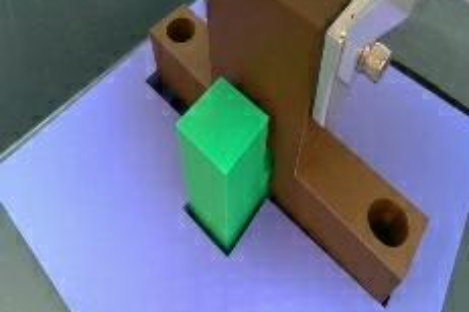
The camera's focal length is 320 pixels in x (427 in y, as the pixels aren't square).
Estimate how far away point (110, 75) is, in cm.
22.5
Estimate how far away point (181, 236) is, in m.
0.17
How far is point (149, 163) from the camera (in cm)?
19.1
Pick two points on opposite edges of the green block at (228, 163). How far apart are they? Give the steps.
Physical size: about 4.4 cm
Opposite edges: (183, 171), (269, 157)
Apparent size = sqrt((269 - 183)^2 + (171 - 157)^2) = 87 px
